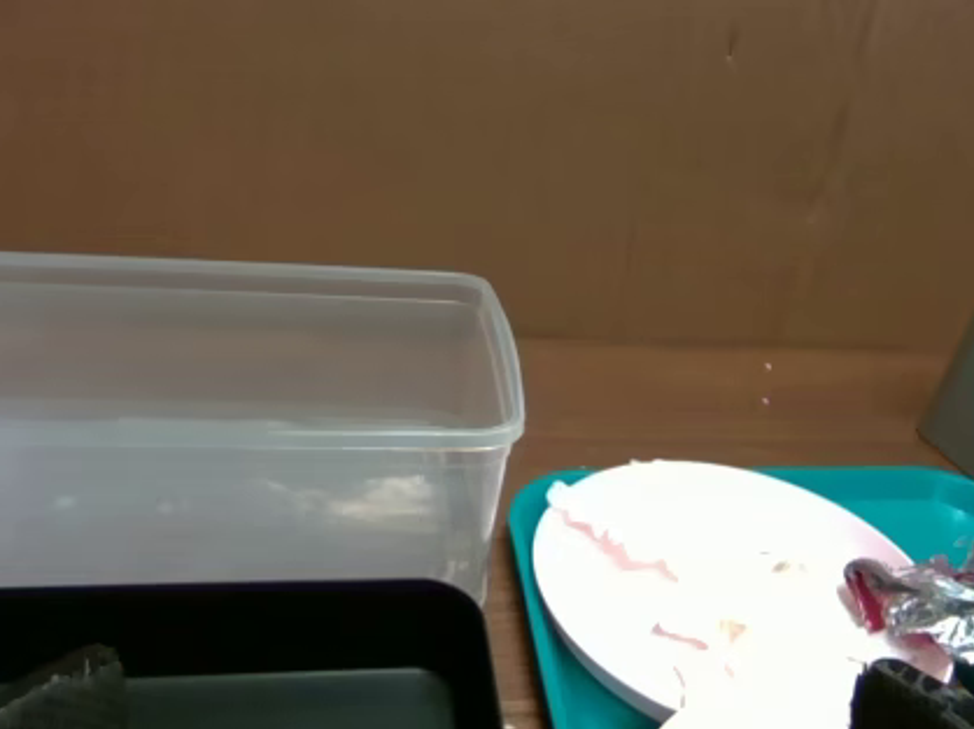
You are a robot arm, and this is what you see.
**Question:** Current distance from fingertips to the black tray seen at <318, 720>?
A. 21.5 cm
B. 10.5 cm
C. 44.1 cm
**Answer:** A

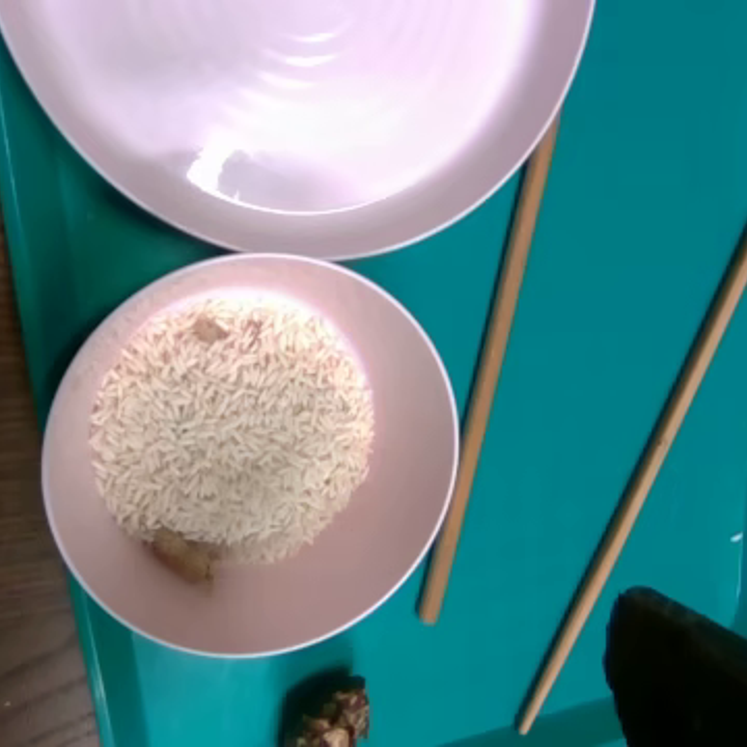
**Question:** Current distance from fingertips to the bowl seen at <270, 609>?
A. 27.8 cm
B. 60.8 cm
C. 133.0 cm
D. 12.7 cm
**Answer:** D

